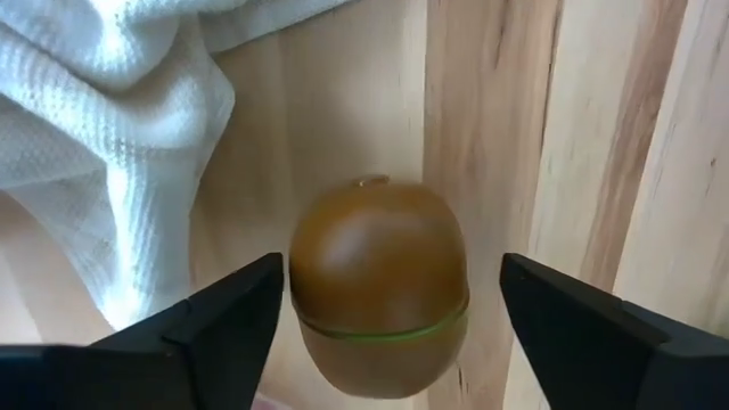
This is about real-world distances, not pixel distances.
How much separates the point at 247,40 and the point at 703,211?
189 millimetres

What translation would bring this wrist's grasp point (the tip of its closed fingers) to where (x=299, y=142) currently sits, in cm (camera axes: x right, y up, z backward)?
(-3.2, 4.0, -0.8)

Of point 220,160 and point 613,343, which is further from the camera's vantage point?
point 220,160

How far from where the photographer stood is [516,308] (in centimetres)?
9.8

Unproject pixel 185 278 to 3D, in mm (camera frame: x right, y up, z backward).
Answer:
(-52, -20, -105)

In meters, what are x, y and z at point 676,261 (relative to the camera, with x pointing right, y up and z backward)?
(0.137, -0.023, -0.161)

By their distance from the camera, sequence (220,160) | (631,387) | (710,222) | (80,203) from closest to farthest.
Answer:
(631,387), (80,203), (220,160), (710,222)

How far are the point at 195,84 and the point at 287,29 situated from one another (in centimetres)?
3.5

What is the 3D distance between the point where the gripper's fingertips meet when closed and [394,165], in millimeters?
37

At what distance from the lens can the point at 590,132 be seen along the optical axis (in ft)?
0.435

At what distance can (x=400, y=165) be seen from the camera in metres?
0.125

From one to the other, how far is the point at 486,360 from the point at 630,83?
12.4 centimetres

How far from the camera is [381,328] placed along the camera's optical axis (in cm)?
9.5

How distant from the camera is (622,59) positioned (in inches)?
4.91

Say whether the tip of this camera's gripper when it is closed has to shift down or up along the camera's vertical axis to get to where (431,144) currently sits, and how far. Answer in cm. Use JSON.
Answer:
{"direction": "up", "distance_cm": 4.1}

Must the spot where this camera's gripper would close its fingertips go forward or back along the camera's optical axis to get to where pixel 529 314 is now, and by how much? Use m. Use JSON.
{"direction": "back", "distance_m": 0.017}

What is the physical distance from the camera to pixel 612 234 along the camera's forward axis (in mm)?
150

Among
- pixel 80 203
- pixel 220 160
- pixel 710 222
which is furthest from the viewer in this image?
pixel 710 222

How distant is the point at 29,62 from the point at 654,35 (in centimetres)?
17.3

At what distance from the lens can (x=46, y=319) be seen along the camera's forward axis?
0.126 meters

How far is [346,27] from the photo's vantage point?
108 millimetres

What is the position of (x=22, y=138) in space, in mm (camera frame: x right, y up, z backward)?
(-73, 15, -78)

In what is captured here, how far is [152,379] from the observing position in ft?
0.163

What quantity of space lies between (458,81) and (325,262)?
0.072m

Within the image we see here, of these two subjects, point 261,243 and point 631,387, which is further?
point 261,243

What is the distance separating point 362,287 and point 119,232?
0.203 ft

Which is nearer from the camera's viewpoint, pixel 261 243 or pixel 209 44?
pixel 209 44
